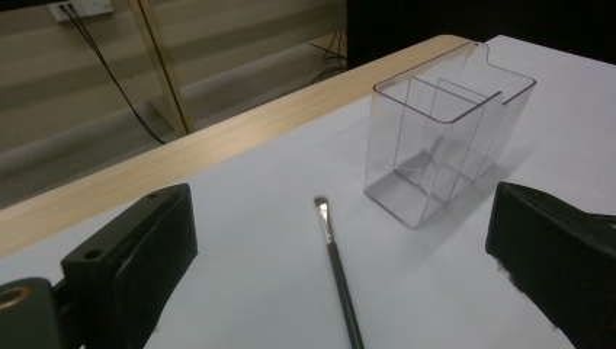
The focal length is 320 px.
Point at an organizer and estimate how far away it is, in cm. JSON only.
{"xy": [443, 137], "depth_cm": 18.7}
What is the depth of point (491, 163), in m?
0.283
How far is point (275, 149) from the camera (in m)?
0.329
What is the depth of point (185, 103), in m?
1.397
